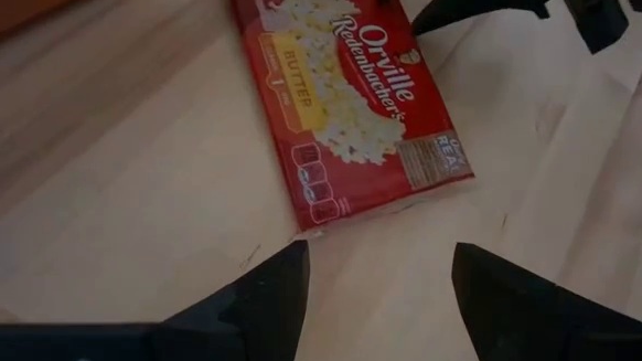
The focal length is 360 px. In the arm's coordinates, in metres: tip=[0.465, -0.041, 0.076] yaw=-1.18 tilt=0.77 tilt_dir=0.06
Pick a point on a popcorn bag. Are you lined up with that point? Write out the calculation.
Popcorn bag: at (368, 145)
Going straight down, the gripper lands at: (329, 288)
Offset right in the image ≈ 0.015 m
Offset up in the image ≈ 0.074 m
Image right, in the arm's axes = (cos(yaw), sin(yaw)) = (cos(-1.18), sin(-1.18)) = (0.381, -0.925)
Image up, in the arm's axes = (-sin(yaw), cos(yaw)) = (0.925, 0.381)
Move = offset right × image right + offset up × image up = 0.015 × (0.381, -0.925) + 0.074 × (0.925, 0.381) = (0.074, 0.014) m
Target = tip + move = (0.465, -0.041) + (0.074, 0.014) = (0.539, -0.027) m
Distance to move = √(0.074² + 0.014²) = 0.075 m
Lined up (within 0.02 m)? 0.075 ≥ 0.02, so no
